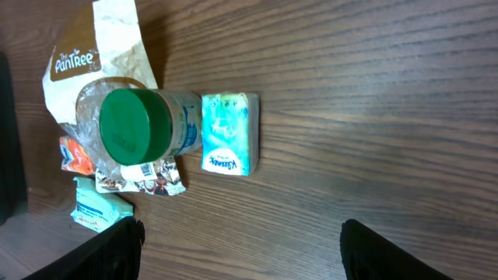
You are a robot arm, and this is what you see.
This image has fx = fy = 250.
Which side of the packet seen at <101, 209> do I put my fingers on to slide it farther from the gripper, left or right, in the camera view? right
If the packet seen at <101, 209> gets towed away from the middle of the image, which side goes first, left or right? left
